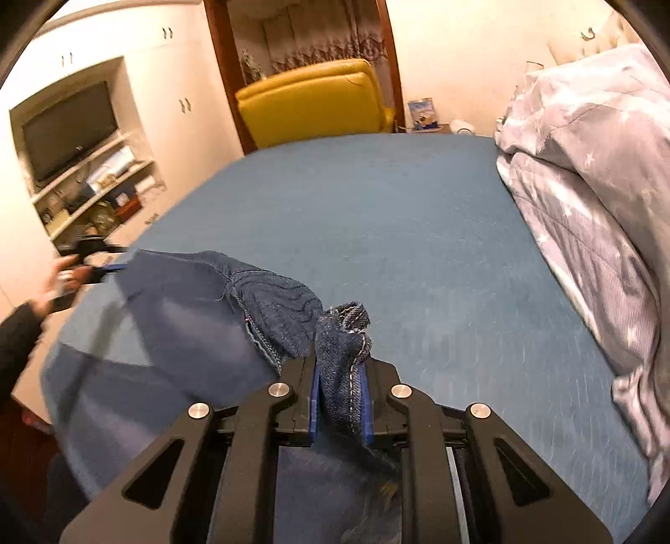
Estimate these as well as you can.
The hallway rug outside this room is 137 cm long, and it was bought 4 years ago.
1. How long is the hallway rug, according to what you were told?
137 cm
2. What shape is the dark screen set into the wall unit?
A flat rectangle
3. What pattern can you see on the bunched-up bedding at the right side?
It has pale stars and fine stripes.
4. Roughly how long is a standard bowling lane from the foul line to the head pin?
It is about 18 metres, or 60 feet, long.
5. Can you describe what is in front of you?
A gripper is holding a piece of denim over a blue bed, with a yellow chair, white cupboards and a rumpled cover around it.
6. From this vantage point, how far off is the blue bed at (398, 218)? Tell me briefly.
It's roughly 0.547 meters from the lens.
